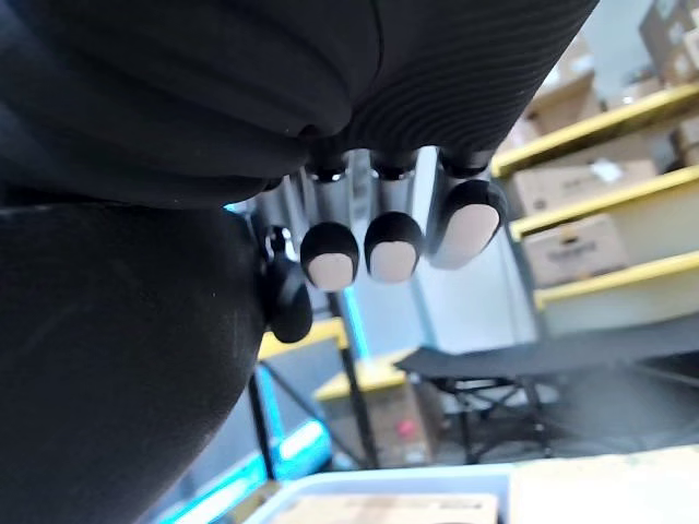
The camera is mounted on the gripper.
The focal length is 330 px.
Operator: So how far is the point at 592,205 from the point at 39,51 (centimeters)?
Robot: About 154.4 centimeters apart.
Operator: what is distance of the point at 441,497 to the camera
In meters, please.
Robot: 0.324 meters.
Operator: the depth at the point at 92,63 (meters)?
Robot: Around 0.041 meters.
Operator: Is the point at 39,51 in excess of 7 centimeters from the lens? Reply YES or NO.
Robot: NO
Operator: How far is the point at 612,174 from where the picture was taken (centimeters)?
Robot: About 119.3 centimeters.
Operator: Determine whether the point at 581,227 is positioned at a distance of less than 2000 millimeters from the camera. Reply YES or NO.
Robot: YES
